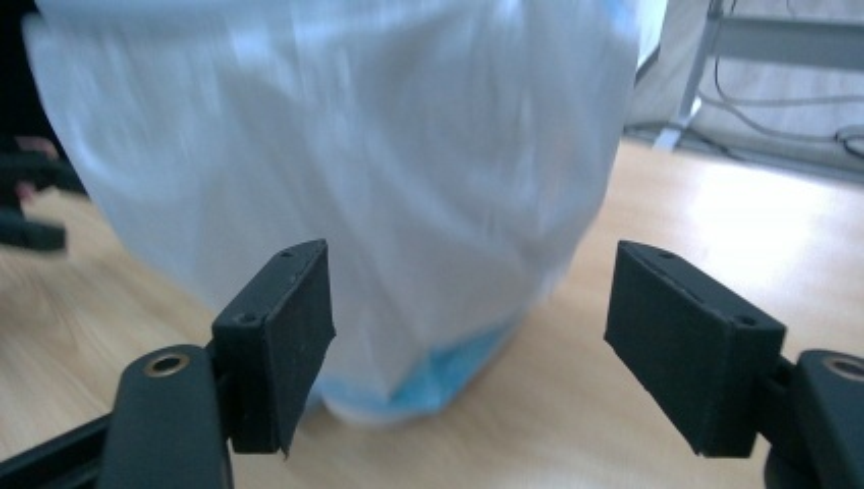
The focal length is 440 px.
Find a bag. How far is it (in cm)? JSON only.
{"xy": [388, 153], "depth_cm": 13.3}
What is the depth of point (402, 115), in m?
0.131
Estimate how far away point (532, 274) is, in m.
0.194
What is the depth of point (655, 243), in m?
0.376
